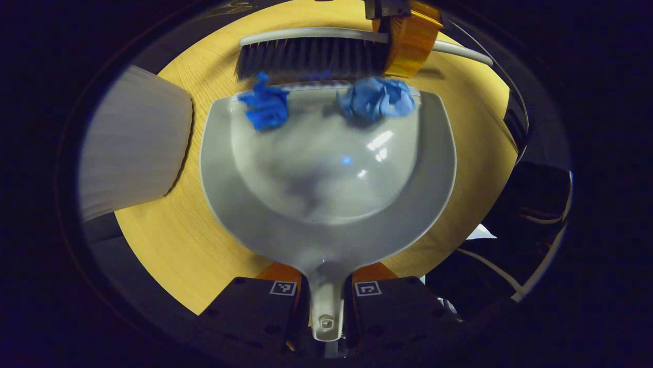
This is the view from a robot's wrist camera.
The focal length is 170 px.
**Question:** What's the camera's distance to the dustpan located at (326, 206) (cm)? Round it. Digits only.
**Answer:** 14

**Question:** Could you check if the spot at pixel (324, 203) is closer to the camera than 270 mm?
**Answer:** yes

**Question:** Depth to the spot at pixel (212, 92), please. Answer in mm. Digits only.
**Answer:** 139

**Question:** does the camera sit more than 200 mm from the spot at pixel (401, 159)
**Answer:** no

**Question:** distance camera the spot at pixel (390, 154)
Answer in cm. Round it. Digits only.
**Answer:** 14

